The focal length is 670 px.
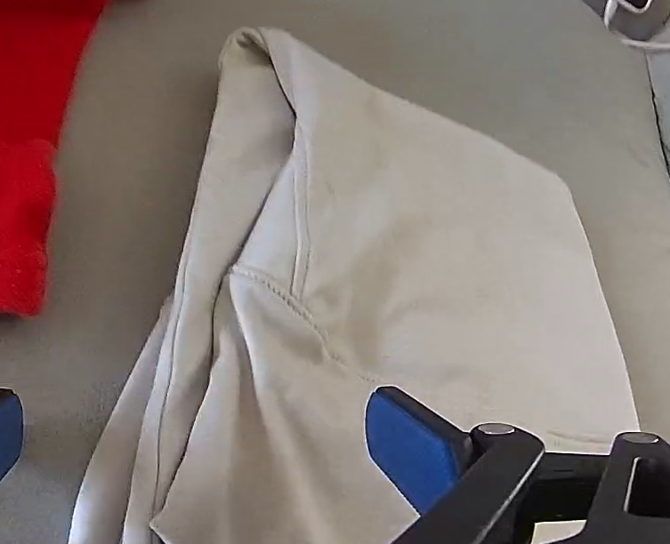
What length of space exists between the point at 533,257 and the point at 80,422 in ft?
0.73

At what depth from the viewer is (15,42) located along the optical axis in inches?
8.32

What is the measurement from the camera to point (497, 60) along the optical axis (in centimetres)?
41.3

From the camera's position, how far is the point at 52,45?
22.4cm

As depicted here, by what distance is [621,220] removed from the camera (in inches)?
15.34

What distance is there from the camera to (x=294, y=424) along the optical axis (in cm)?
17.5

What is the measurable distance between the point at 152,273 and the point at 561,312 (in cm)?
19.0

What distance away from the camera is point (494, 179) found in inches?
12.89

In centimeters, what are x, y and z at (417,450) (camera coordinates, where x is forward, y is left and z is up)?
(12.2, -1.6, -3.4)

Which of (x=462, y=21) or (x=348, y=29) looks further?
(x=462, y=21)

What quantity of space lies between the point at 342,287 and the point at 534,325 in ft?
0.35

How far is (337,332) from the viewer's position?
0.670 feet

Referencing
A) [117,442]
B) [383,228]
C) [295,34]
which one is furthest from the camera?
[295,34]

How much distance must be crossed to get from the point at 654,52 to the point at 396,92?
419mm

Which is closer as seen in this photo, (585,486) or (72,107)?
(585,486)

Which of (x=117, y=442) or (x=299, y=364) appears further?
(x=299, y=364)

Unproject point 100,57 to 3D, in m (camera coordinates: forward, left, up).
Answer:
(0.244, 0.092, 0.087)

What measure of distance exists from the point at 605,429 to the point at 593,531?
0.710 ft

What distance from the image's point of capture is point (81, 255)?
0.19 meters

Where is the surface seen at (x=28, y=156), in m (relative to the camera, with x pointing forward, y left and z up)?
(0.165, 0.083, 0.031)

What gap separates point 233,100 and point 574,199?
22.5 cm

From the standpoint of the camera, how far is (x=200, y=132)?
0.25m

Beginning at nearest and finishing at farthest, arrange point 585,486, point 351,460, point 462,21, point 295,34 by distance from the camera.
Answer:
1. point 585,486
2. point 351,460
3. point 295,34
4. point 462,21
